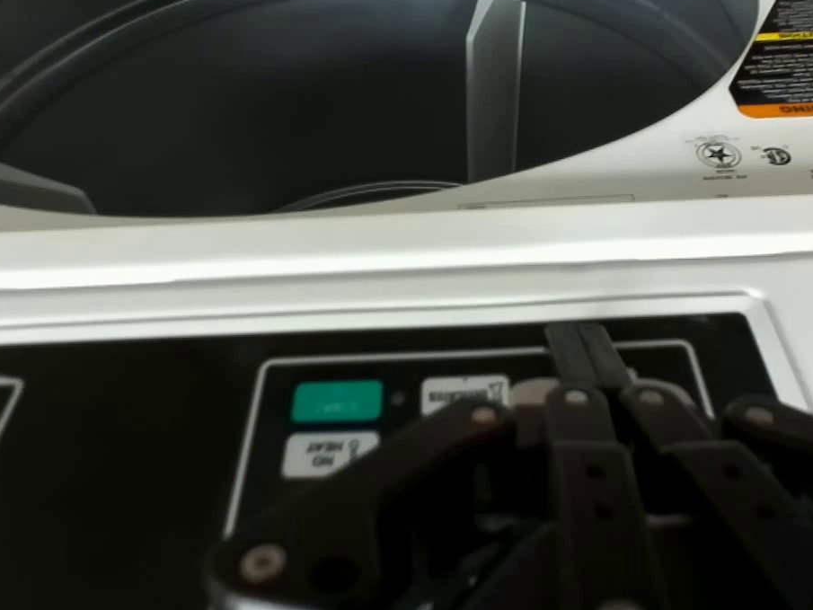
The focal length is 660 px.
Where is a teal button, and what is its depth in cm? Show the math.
Location: (338, 401)
Endpoints: (292, 402), (381, 400)
Span in the image = sqrt((381 - 292)^2 + (402 - 400)^2) = 89 px
Physical span: about 2.4 cm
Distance = focal length * physical span / span in the image = 660 * 2.4 / 89 = 17.8 cm
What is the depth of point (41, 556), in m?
0.152
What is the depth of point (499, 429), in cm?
11.7
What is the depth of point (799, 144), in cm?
27.2
